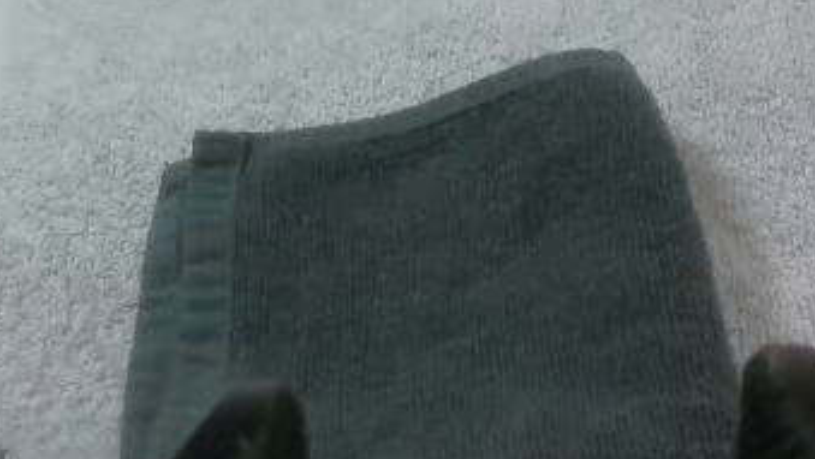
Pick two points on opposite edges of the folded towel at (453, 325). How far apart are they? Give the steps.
Actual size ≈ 14.2 cm
Edge pixels: (129, 370), (715, 289)
Size in pixels = √((715 − 129)² + (370 − 289)²) = 592 px
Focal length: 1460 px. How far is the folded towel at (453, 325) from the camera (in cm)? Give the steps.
Distance = focal length × actual size / size in pixels = 1460 × 14.2 / 592 = 35.0 cm
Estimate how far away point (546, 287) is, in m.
0.34
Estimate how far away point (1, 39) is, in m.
0.45
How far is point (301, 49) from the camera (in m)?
0.43
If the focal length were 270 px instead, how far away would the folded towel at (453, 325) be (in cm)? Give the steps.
Distance = focal length × actual size / size in pixels = 270 × 14.2 / 592 = 6.5 cm
